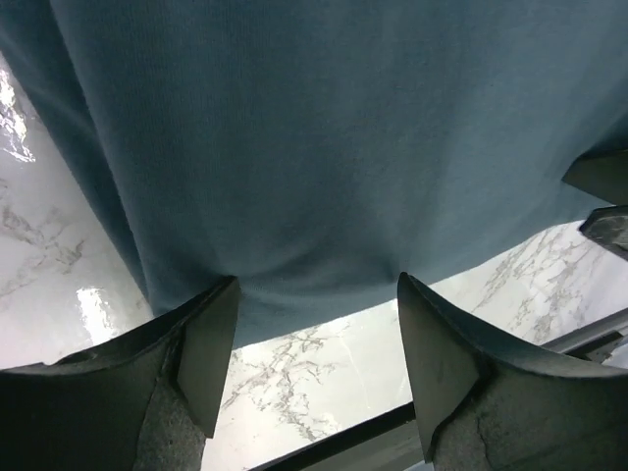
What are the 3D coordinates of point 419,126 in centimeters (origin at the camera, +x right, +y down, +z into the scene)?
(3.6, -3.9, 13.6)

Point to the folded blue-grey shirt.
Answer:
(324,147)

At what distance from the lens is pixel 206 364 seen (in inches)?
4.26

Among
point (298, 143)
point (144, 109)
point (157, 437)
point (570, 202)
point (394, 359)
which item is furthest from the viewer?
point (394, 359)

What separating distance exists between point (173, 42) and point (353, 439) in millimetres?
338

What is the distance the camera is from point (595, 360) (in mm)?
490

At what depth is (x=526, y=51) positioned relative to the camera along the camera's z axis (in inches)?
5.43

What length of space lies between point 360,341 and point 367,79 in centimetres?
16.7

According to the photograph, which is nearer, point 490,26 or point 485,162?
point 490,26

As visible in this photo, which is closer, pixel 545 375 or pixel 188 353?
pixel 545 375

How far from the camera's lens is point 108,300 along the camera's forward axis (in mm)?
144

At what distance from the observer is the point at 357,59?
0.112m

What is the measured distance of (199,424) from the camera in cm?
10.3

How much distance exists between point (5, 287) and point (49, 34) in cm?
8.4

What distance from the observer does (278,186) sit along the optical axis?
12.9 centimetres

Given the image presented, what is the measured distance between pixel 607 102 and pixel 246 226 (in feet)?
0.598

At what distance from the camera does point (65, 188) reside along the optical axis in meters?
0.115

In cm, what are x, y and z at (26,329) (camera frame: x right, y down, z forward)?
(-10.5, 3.3, 13.6)
